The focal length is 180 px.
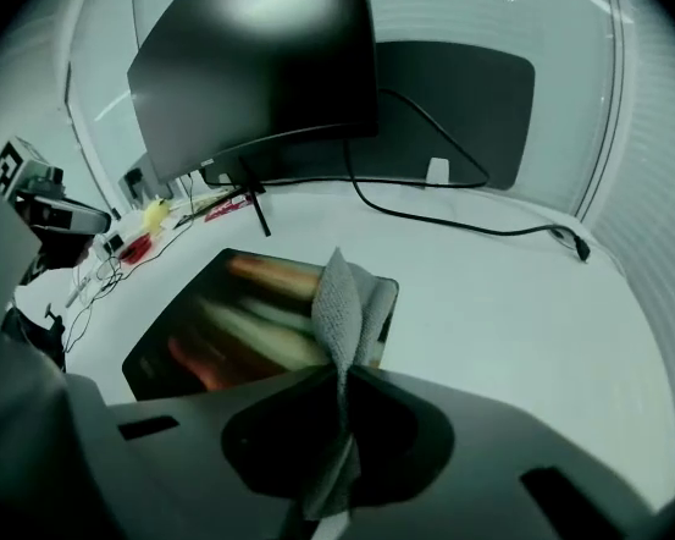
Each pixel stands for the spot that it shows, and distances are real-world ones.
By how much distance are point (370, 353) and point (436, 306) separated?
0.223ft

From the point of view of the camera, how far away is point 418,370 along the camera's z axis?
4.15 inches

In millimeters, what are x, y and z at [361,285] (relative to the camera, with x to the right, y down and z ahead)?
(19, 12, 144)

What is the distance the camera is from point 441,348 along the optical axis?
11.3cm

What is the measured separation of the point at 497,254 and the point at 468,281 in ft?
0.226

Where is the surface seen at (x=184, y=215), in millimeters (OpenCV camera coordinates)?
(-389, -142, 386)

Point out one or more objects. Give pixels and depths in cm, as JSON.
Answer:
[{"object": "cloth", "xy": [339, 307], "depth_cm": 12.7}]

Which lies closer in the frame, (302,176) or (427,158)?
(427,158)

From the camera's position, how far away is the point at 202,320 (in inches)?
6.12

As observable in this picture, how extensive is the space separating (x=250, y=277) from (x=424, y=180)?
1.120ft

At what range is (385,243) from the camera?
0.205m

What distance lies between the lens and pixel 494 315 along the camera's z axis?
12.2 centimetres

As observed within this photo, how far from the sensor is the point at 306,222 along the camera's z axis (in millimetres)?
266

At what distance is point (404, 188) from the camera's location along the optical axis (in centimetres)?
31.9

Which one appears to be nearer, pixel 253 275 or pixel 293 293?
pixel 293 293

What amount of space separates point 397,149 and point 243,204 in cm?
32.6

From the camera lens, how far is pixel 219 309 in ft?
0.534
